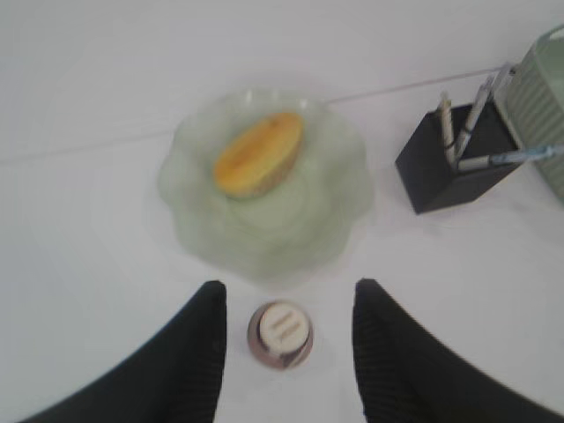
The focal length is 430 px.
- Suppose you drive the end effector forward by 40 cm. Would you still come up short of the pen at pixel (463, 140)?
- No
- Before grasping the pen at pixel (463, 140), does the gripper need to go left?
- No
